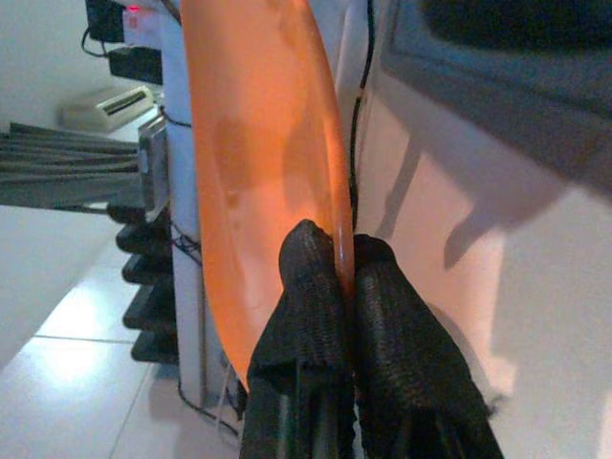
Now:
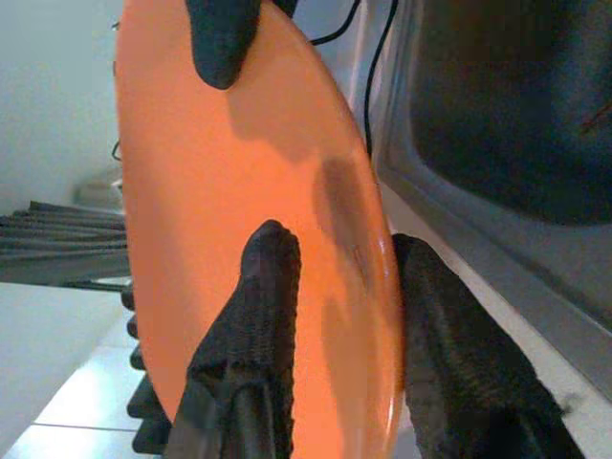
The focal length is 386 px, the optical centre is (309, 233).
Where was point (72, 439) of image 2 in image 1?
[73, 349]
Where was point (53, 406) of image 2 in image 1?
[51, 320]
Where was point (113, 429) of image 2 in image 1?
[111, 341]
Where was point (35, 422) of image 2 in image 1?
[36, 334]
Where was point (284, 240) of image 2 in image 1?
on the gripper
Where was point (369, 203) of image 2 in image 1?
moved
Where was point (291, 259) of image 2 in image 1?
on the gripper
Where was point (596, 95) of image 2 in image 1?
out of view
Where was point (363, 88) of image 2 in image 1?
out of view
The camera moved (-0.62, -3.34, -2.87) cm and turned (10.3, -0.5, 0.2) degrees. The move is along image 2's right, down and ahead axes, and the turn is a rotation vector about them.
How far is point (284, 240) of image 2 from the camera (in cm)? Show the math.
Same point in image 1: it moves with the camera, so can't triangulate
Estimated depth ≈ 8.8 cm
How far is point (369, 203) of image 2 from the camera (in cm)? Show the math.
Same point in image 1: it moved, so can't triangulate
Estimated depth ≈ 8.4 cm
